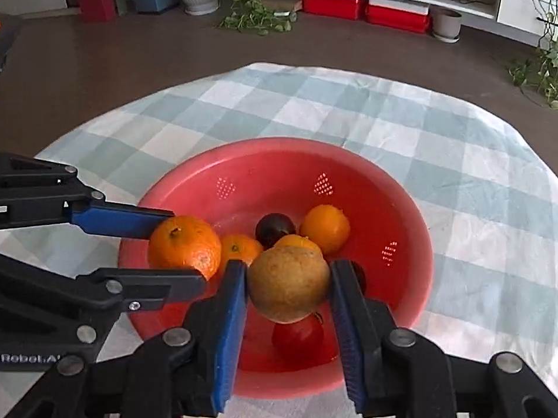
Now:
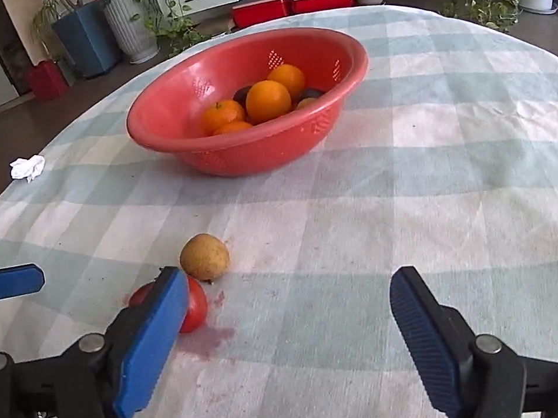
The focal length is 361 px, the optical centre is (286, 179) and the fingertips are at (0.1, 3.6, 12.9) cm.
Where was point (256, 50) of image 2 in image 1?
[306, 165]
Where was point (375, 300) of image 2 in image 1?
out of view
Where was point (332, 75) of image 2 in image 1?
[381, 254]
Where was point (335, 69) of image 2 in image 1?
[386, 249]
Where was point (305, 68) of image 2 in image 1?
[353, 220]
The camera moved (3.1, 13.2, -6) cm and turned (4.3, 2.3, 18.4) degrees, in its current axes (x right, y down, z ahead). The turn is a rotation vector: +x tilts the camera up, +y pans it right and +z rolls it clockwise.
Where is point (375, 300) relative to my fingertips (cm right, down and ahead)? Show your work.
In image 1: out of view, so can't triangulate
Depth: about 16.5 cm
Right of the camera: about 4.3 cm
Down from the camera: about 5.9 cm
Offset = (right, down, depth) - fingertips = (4.3, 5.9, 16.5) - (0.1, 3.6, 12.9) = (4.2, 2.3, 3.6) cm
Between the fingers? no
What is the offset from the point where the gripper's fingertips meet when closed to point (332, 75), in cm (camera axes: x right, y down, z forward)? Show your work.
In image 1: (381, 254)
Lens distortion: small
Without the rotation = (381, 254) rotated by (-4.3, -2.3, -18.4) degrees = (390, 249)
Parallax in y = 249 - 75 = 174 px
Pixels from centre = 249 - 179 = 70 px
Depth = (focal length * move down - pixels from centre * move ahead) / parallax = (361 * 13.2 - 70 * (-6)) / 174 = (4765.2 - (-420)) / 174 = 5185.2 / 174 = 29.8 cm
Right of the camera: about 3.9 cm
Down from the camera: about -8.9 cm
Offset = (right, down, depth) - fingertips = (3.9, -8.9, 29.8) - (0.1, 3.6, 12.9) = (3.8, -12.5, 16.9) cm
Between the fingers? no
